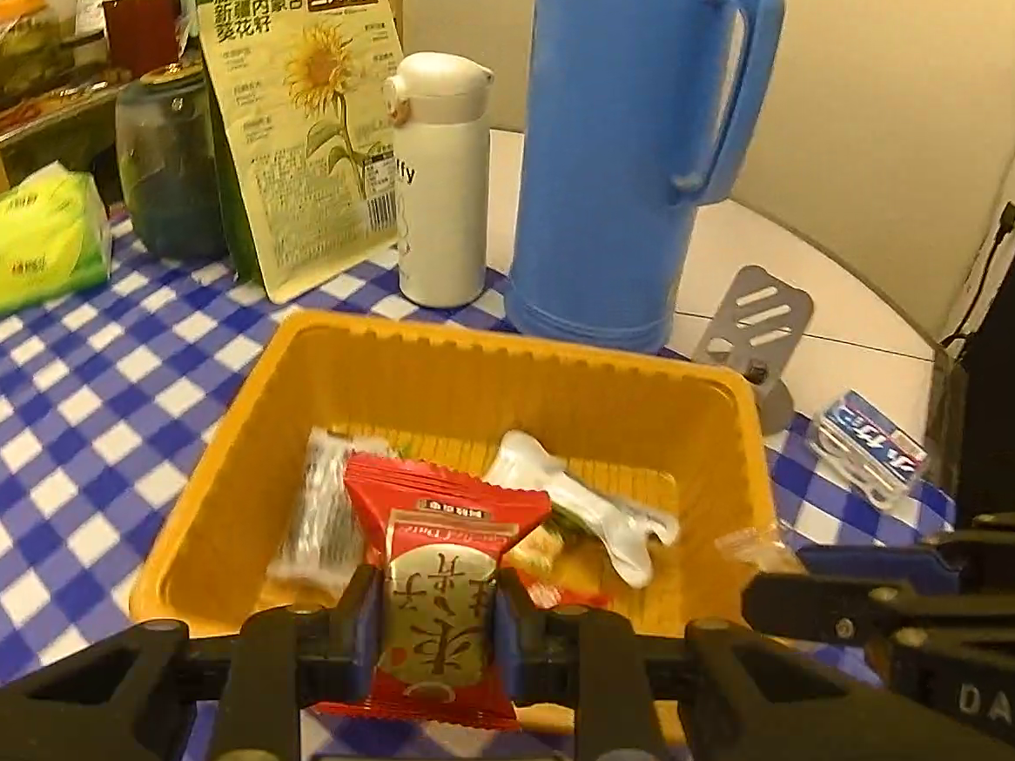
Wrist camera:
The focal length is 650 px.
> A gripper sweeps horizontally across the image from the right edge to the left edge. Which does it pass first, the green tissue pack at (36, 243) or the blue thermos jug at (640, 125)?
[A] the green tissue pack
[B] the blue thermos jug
[B]
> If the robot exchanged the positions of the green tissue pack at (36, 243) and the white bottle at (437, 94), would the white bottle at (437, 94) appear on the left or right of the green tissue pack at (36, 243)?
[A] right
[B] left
[B]
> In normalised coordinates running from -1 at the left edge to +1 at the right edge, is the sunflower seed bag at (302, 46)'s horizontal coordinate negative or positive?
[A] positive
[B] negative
[B]
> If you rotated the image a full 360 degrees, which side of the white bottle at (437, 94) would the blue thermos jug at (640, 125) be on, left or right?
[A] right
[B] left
[A]
